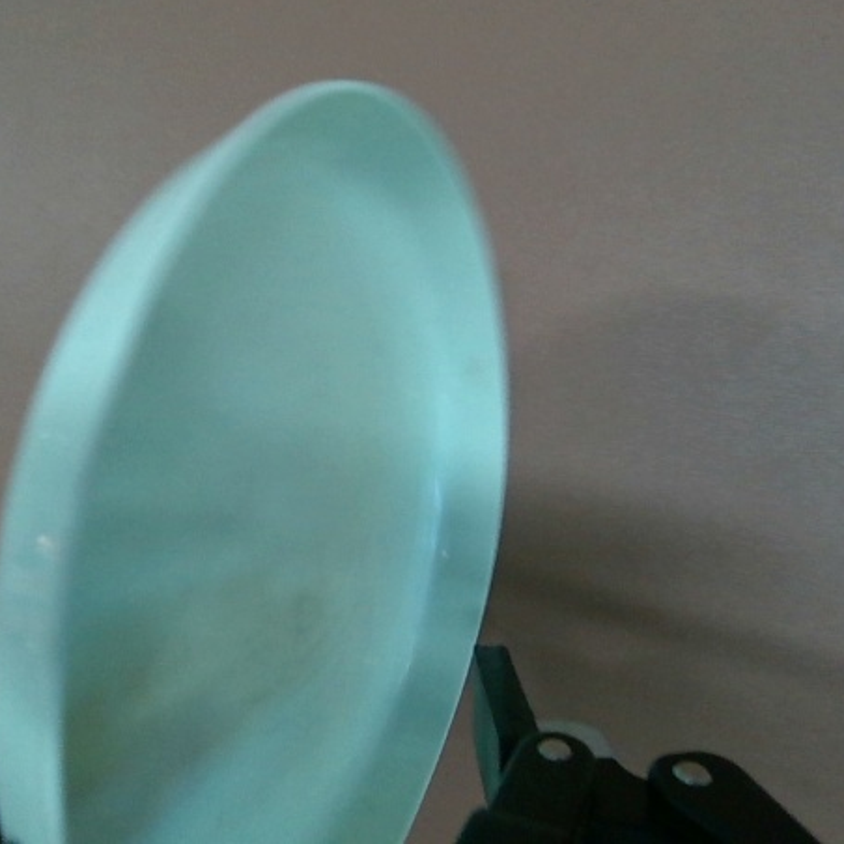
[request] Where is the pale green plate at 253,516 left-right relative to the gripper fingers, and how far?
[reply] 1.7cm left
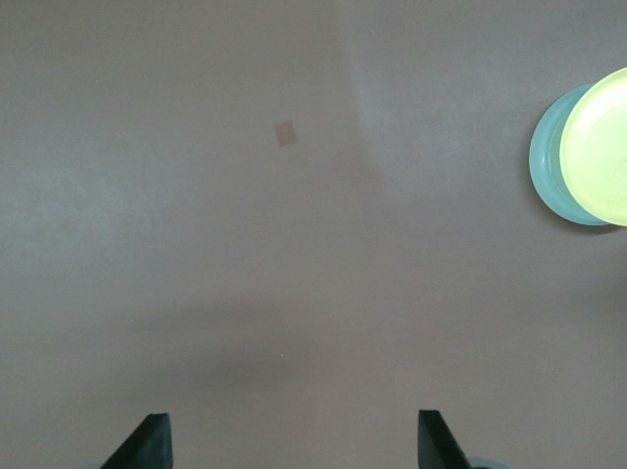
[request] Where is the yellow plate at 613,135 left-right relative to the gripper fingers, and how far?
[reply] 30.6cm right
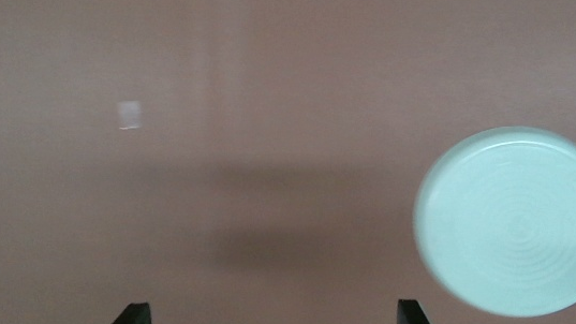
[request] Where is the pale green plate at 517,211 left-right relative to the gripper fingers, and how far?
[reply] 19.7cm right
